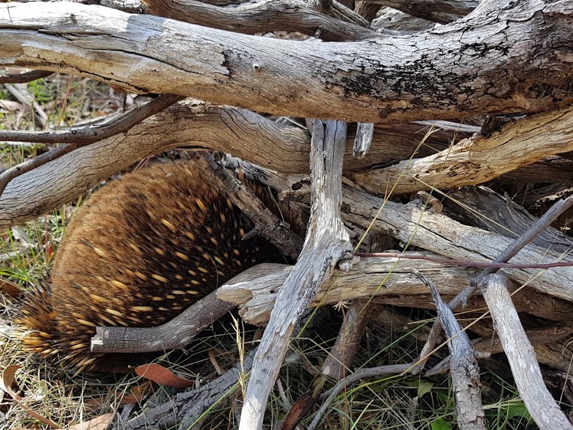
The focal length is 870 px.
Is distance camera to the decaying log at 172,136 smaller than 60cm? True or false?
False
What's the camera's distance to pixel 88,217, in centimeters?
The depth is 124cm.
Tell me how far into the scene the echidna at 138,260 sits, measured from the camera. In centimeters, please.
Depth: 125cm.
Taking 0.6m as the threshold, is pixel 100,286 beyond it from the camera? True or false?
True
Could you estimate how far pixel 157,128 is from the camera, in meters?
Somewhere near 1.10m.
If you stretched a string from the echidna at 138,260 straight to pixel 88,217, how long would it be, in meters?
They're about 0.09m apart.
